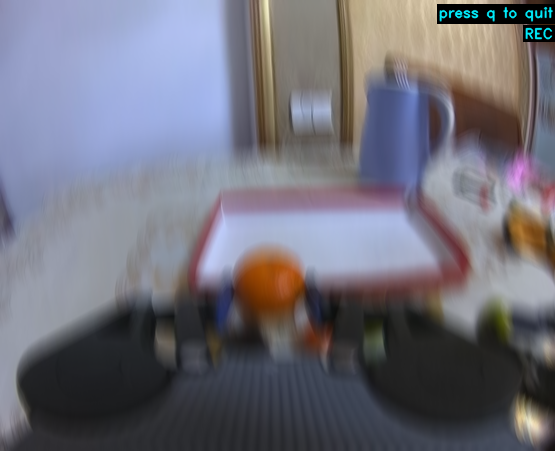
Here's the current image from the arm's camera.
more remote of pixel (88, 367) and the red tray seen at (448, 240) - The red tray seen at (448, 240).
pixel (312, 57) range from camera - 0.837 m.
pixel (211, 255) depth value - 0.317 m.
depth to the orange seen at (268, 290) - 0.129 m.
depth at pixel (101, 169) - 0.852 m.
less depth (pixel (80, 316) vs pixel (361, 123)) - Pixel (80, 316).
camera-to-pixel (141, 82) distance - 0.771 m.
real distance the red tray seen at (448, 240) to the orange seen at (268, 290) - 0.287 m.
